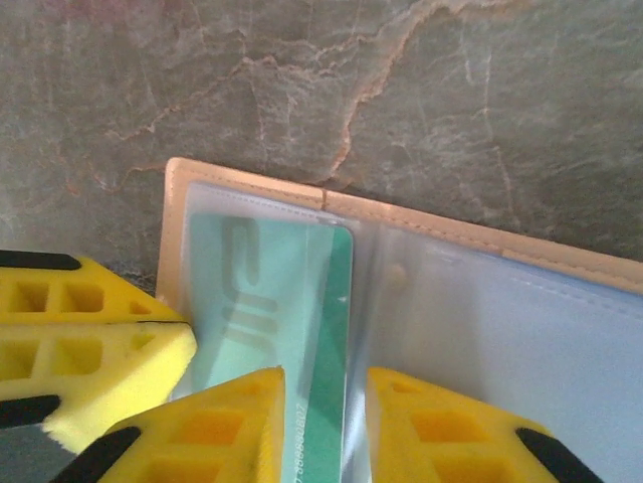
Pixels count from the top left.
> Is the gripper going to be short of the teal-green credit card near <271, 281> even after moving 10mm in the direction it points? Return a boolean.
true
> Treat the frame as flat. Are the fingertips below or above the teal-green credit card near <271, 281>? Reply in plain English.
In the frame, the fingertips are below the teal-green credit card near <271, 281>.
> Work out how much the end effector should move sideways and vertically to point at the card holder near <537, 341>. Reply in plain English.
The planar move that aligns the end effector with the card holder near <537, 341> is 41mm right and 21mm up.
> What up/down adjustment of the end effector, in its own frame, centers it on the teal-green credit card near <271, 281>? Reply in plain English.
According to the wrist camera, the teal-green credit card near <271, 281> sits relative to the claw's center line at 14mm up.
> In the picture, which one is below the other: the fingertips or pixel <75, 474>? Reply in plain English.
In the picture, pixel <75, 474> is below the fingertips.
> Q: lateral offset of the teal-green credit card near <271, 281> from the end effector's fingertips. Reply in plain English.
To be in line with the teal-green credit card near <271, 281>, the fingertips should slide 15mm left.
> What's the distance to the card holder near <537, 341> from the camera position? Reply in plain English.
Looking through the camera, the card holder near <537, 341> is about 77mm away.
